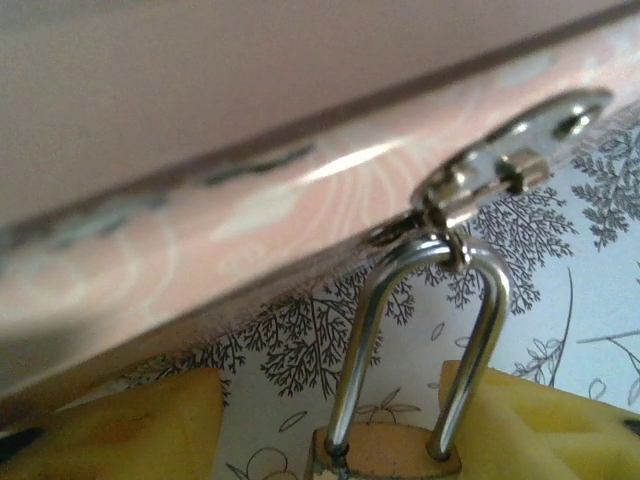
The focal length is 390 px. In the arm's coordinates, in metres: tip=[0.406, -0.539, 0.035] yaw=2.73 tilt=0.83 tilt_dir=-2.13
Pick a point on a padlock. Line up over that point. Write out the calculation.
Padlock: pixel (384, 455)
Going straight down, the gripper lands at: (330, 383)
Offset right in the image ~ 0.010 m
Offset up in the image ~ -0.014 m
Image right, in the arm's axes = (cos(yaw), sin(yaw)) = (cos(2.73), sin(2.73)) = (-0.916, 0.400)
Image up, in the arm's axes = (-sin(yaw), cos(yaw)) = (-0.400, -0.916)
Move = offset right * image right + offset up * image up = 0.010 * (-0.916, 0.400) + (-0.014) * (-0.400, -0.916) = (-0.004, 0.017) m
New position = tip + move = (0.406, -0.539) + (-0.004, 0.017) = (0.402, -0.522) m
Length of the move = sqrt((-0.004)**2 + 0.017**2) = 0.017 m
Lined up before moving (within 0.02 m)? 0.017 < 0.02, so yes
